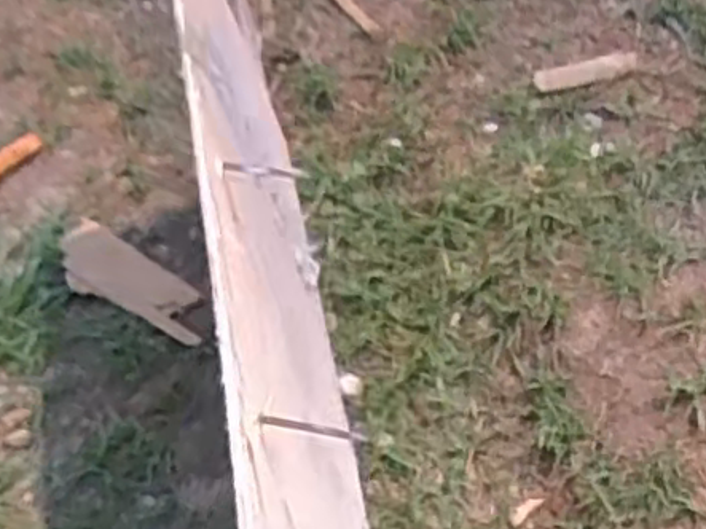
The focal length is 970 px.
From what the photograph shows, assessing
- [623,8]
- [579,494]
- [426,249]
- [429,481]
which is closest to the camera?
[579,494]

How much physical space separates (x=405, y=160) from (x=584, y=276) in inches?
9.50

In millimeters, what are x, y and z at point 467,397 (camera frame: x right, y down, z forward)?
(94, 108, 781)

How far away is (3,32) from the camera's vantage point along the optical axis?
127.4 centimetres

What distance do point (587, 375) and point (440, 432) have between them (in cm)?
12.8

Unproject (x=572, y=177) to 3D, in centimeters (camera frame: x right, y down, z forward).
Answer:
(19.6, -7.8, 85.1)

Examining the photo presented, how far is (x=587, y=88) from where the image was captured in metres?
0.910

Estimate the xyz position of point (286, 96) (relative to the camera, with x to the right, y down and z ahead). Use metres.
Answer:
(-0.063, -0.173, 1.064)

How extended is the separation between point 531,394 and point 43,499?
41.5 cm

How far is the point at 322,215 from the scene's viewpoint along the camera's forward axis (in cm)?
96.2

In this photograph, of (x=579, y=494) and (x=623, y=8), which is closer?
(x=579, y=494)

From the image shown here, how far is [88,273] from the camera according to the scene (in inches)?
38.61

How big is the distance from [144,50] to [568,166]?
56.6cm

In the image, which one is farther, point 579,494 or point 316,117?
point 316,117

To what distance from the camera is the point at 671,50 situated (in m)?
0.914

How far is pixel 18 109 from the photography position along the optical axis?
1189 millimetres

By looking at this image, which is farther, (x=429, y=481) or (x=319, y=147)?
(x=319, y=147)

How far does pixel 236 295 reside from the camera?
501mm

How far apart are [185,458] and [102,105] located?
0.487 metres

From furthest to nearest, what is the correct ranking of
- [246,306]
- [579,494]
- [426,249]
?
[426,249] > [579,494] > [246,306]

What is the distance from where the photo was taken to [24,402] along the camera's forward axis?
0.930 m

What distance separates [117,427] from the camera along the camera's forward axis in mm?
872

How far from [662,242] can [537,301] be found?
11.3 centimetres
